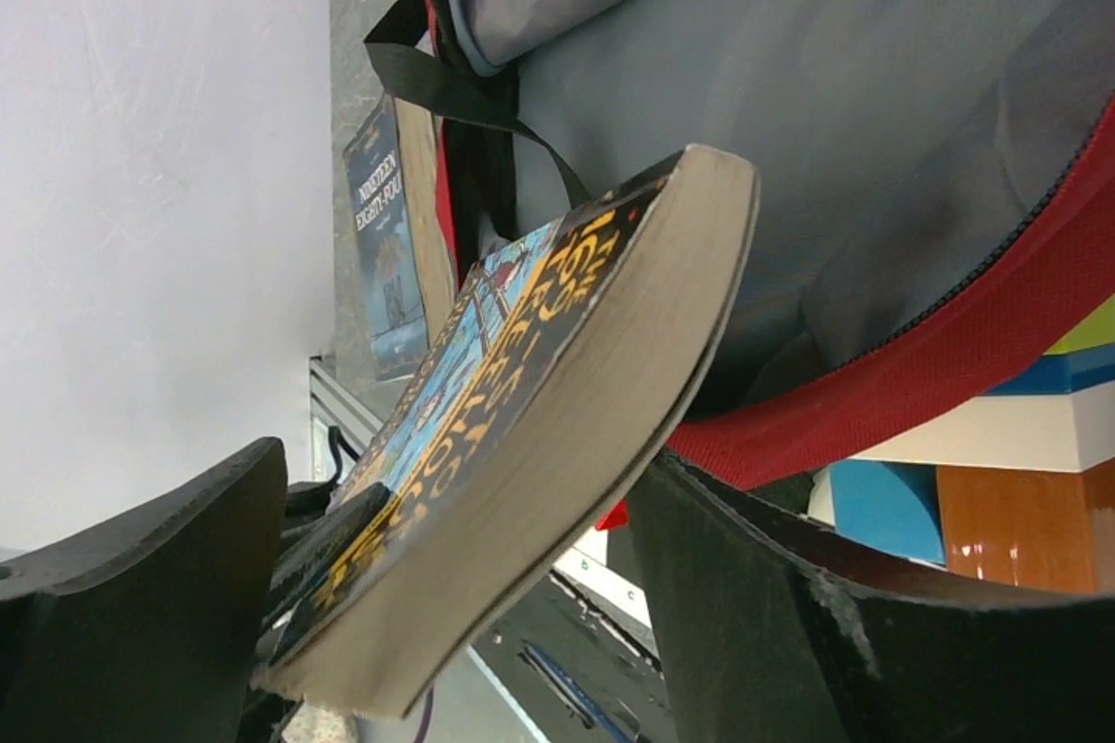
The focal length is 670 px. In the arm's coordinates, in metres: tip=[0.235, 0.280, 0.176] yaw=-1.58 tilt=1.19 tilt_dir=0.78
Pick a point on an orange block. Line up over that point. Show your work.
Orange block: at (1032, 522)
Where the gripper would land: (743, 401)
Error right in the picture ≈ 0.059 m
Error up in the picture ≈ -0.024 m
Picture right, in the arm's axes = (cos(yaw), sin(yaw)) = (cos(-1.58), sin(-1.58)) = (-0.009, -1.000)
Picture up, in the arm's axes = (-sin(yaw), cos(yaw)) = (1.000, -0.009)
Move = error right × picture right + error up × picture up = 0.059 × (-0.009, -1.000) + (-0.024) × (1.000, -0.009) = (-0.025, -0.059) m
New position = tip + move = (0.235, 0.280) + (-0.025, -0.059) = (0.210, 0.221) m
Distance to move = √((-0.025)² + (-0.059)²) = 0.064 m
Lined up to begin with (within 0.02 m)? 0.064 ≥ 0.02, so no
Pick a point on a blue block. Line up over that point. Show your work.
Blue block: at (886, 494)
Where the gripper would land: (743, 401)
Error right in the picture ≈ 0.023 m
Error up in the picture ≈ -0.028 m
Picture right, in the arm's axes = (cos(yaw), sin(yaw)) = (cos(-1.58), sin(-1.58)) = (-0.009, -1.000)
Picture up, in the arm's axes = (-sin(yaw), cos(yaw)) = (1.000, -0.009)
Move = error right × picture right + error up × picture up = 0.023 × (-0.009, -1.000) + (-0.028) × (1.000, -0.009) = (-0.028, -0.023) m
New position = tip + move = (0.235, 0.280) + (-0.028, -0.023) = (0.207, 0.257) m
Distance to move = √((-0.028)² + (-0.023)²) = 0.036 m
Lined up to begin with (within 0.02 m)? 0.036 ≥ 0.02, so no
